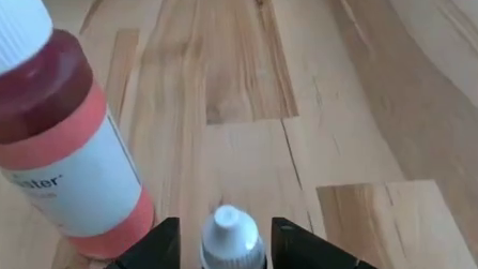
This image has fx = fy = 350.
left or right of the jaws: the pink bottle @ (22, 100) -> left
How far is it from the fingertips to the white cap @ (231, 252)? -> 0.6 inches
